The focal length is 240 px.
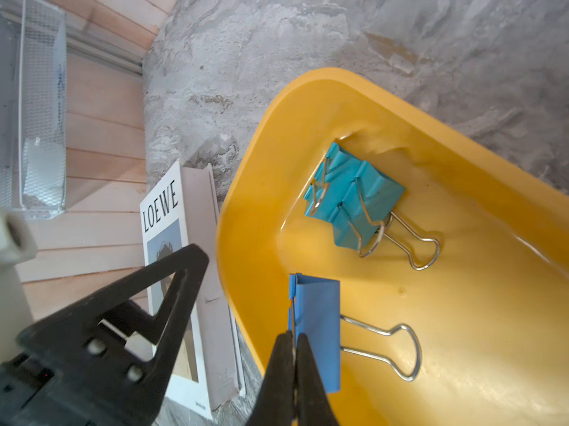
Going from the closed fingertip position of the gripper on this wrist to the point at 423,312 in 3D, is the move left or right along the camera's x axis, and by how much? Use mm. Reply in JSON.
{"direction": "right", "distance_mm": 83}

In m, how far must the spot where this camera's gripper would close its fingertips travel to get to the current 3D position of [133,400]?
0.083

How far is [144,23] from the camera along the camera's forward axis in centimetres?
50.3

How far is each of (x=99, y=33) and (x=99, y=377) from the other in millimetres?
670

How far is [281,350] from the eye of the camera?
8.2 centimetres

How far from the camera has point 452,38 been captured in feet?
0.451

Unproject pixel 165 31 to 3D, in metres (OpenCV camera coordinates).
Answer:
(-0.219, -0.314, 0.447)

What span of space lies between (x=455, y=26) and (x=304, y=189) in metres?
0.140

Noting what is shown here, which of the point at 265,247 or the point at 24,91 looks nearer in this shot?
the point at 265,247

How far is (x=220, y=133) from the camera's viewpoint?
1.034 feet

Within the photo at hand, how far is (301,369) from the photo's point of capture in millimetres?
73

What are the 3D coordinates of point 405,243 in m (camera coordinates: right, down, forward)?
(0.080, 0.019, 0.154)

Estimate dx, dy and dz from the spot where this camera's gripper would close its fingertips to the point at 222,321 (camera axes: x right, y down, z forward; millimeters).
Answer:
(-75, 68, 186)

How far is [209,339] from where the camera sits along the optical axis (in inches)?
10.49

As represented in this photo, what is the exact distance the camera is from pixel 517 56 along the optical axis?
0.118 m

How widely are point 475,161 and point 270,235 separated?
163mm

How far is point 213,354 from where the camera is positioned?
266 mm

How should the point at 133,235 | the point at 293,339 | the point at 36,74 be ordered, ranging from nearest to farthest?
1. the point at 293,339
2. the point at 36,74
3. the point at 133,235

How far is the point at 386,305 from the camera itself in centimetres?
16.3

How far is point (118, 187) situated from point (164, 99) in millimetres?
236

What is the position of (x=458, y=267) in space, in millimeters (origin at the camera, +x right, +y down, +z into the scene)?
(101, 29, 134)

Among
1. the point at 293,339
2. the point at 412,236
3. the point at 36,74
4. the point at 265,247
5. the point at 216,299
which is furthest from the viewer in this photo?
the point at 36,74

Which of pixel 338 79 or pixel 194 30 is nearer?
pixel 338 79

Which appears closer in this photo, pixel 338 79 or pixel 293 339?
pixel 293 339

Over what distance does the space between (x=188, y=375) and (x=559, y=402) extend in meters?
0.312

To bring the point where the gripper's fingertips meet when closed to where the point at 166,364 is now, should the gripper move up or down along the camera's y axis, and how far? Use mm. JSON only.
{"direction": "down", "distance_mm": 21}

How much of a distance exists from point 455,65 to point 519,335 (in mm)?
142
